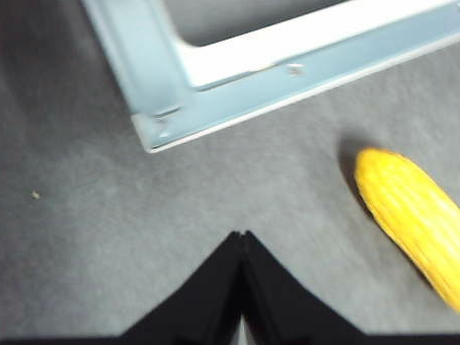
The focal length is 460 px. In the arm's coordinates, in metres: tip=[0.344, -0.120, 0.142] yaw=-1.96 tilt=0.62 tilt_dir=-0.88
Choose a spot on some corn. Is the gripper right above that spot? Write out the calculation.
Corn: pixel (440, 235)
Spot straight below the gripper: (165, 252)
Offset right in the picture: about 0.152 m
Offset up in the picture: about 0.007 m
Picture right, in the arm's axes = (cos(yaw), sin(yaw)) = (cos(-1.96), sin(-1.96)) = (-0.379, -0.925)
Picture up, in the arm's axes = (-sin(yaw), cos(yaw)) = (0.925, -0.379)
Move = offset right * picture right + offset up * picture up = 0.152 * (-0.379, -0.925) + 0.007 * (0.925, -0.379) = (-0.051, -0.143) m
Target = tip + move = (0.344, -0.120) + (-0.051, -0.143) = (0.293, -0.263) m
Length of the move = sqrt((-0.051)^2 + (-0.143)^2) = 0.152 m
Lined up (within 0.02 m)? 0.152 >= 0.02, so no
